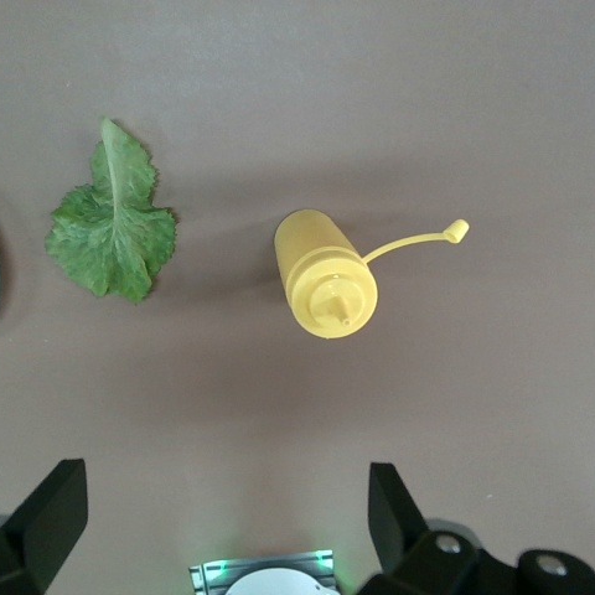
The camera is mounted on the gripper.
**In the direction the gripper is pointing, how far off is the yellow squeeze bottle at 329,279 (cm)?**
I'd say 16.9 cm.

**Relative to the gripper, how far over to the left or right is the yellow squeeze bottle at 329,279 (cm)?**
Looks like 5.6 cm right.

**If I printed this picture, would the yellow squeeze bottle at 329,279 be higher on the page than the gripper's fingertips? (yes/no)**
Yes.

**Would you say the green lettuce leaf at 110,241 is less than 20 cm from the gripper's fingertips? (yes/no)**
no

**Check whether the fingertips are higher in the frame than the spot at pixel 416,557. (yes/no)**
Yes.

